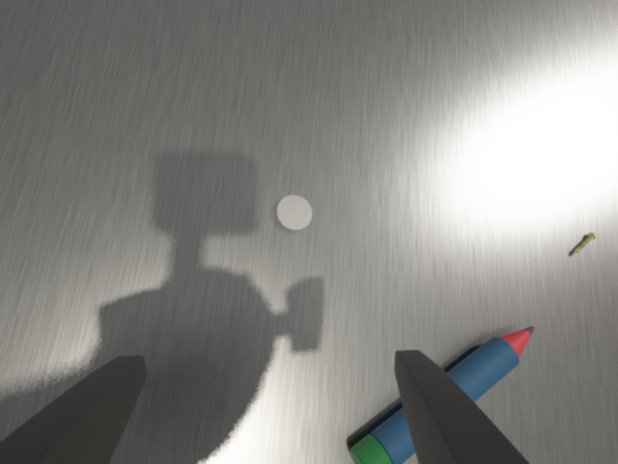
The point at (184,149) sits 20.1 centimeters from the camera.
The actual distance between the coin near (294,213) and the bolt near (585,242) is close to 20.4 centimeters.
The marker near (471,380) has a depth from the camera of 19.6 centimeters.
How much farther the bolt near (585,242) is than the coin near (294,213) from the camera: 5.2 centimeters.
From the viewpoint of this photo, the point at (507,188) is 25.6 centimeters away.
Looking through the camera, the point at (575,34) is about 31.5 centimeters away.
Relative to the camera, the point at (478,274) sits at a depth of 23.4 centimeters.
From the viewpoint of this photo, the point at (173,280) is 18.4 centimeters away.
